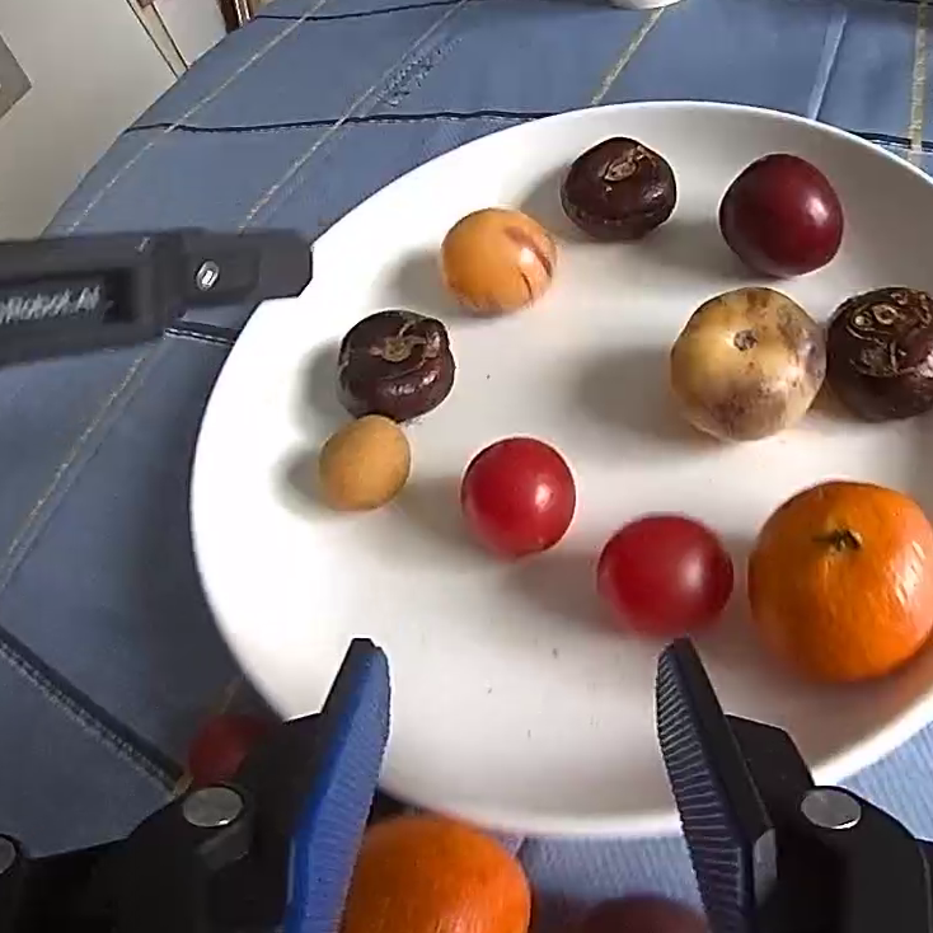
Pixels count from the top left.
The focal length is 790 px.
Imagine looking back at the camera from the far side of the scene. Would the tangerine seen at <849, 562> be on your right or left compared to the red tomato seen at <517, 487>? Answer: left
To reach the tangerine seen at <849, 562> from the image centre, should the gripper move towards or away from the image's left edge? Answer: away from
